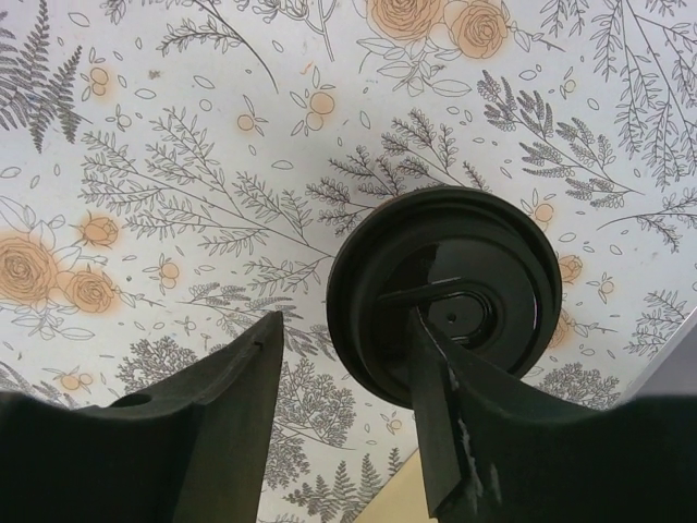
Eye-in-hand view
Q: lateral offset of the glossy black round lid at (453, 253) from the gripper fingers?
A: right: 3.6cm
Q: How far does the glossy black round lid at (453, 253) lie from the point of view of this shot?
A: 14.2cm
